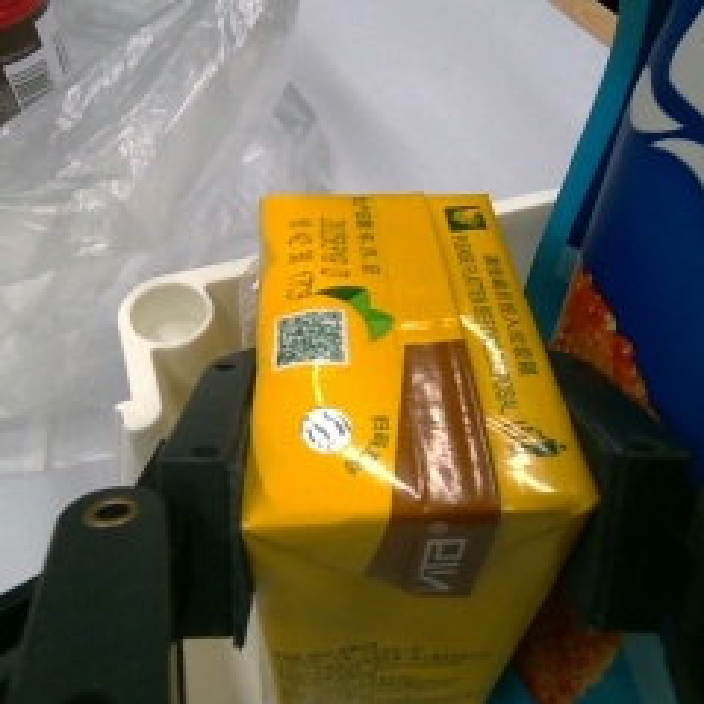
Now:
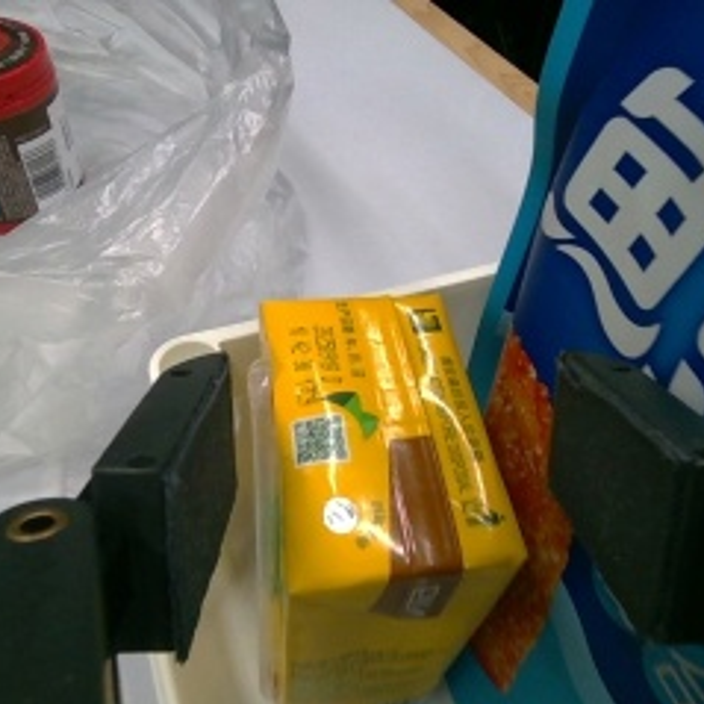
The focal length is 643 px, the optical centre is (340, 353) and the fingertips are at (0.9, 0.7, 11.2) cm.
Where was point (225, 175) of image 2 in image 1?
[212, 73]
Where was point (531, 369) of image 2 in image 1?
[608, 318]
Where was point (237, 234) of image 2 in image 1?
[240, 158]
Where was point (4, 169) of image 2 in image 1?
out of view
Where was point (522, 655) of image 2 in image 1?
[582, 688]
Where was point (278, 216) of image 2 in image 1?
[296, 146]
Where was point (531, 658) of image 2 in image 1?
[594, 694]
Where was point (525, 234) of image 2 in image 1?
[604, 130]
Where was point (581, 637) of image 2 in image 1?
[665, 680]
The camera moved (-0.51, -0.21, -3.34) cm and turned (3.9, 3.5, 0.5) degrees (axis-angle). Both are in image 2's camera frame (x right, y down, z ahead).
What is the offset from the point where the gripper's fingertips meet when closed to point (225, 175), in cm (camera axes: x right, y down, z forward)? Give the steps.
In image 1: (212, 73)
Lens distortion: small
With the camera's turn undone = (212, 73) rotated by (-3.9, -3.5, -0.5) degrees = (172, 121)
Parallax in y = 121 - 175 = -54 px
Pixels from centre = 121 - 353 = -232 px
Depth = (focal length · move down - pixels from centre · move ahead) / parallax = (643 · (-0.21) - (-232) · (-3.34)) / (-54) = (-135.03 - 774.88) / (-54) = -909.91 / (-54) = 16.9 cm
Right of the camera = (x - centre x) · depth / focal length = (225 - 340) · 16.9 / 643 = -3.0 cm
Down from the camera = (y - centre y) · depth / focal length = (175 - 353) · 16.9 / 643 = -4.7 cm
Offset = (right, down, depth) - fingertips = (-3.0, -4.7, 16.9) - (0.9, 0.7, 11.2) = (-3.9, -5.4, 5.7) cm
Would the fingertips close on that exact spot? no
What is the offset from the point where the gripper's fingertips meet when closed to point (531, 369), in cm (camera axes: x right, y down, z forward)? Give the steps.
In image 1: (608, 318)
Lens distortion: small
With the camera's turn undone = (608, 318) rotated by (-3.9, -3.5, -0.5) degrees = (563, 360)
Parallax in x = 563 - 531 = 32 px
Pixels from centre = 563 - 340 = 223 px
Depth = (focal length · move right - pixels from centre · move ahead) / parallax = (643 · (-0.51) - 223 · (-3.34)) / 32 = (-327.93 - (-744.82)) / 32 = 416.89 / 32 = 13.0 cm
Right of the camera = (x - centre x) · depth / focal length = (531 - 340) · 13.0 / 643 = 3.9 cm
Down from the camera = (y - centre y) · depth / focal length = (369 - 353) · 13.0 / 643 = 0.3 cm
Offset = (right, down, depth) - fingertips = (3.9, 0.3, 13.0) - (0.9, 0.7, 11.2) = (3.0, -0.4, 1.8) cm
Would the fingertips close on that exact spot? no
